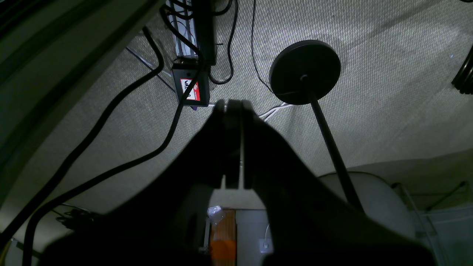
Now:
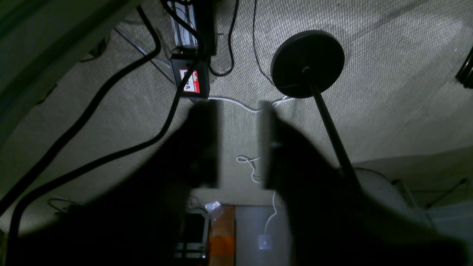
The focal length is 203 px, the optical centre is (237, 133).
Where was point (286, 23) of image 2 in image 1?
[283, 33]
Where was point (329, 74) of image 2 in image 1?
[326, 81]
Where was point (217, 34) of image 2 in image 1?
[217, 45]
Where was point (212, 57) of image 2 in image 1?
[212, 67]
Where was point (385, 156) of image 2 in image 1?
[384, 160]
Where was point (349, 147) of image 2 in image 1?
[347, 152]
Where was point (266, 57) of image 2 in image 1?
[265, 66]
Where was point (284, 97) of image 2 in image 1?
[283, 104]
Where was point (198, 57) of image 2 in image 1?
[200, 68]
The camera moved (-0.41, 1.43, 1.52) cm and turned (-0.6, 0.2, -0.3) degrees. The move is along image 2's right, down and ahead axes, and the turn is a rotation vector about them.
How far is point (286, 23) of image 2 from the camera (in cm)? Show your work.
Same point in image 1: (283, 33)
Lens distortion: small
Without the rotation = (283, 33) rotated by (0.6, -0.2, 0.3) degrees = (283, 31)
Shift in y = 31 − 23 = 8 px, too small to triangulate
Depth by eye ≈ 55.6 cm
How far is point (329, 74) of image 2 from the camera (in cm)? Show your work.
Same point in image 1: (326, 81)
Lens distortion: small
Without the rotation = (326, 81) rotated by (0.6, -0.2, 0.3) degrees = (326, 79)
Shift in y = 79 − 74 = 5 px, too small to triangulate
Depth by eye ≈ 64.9 cm
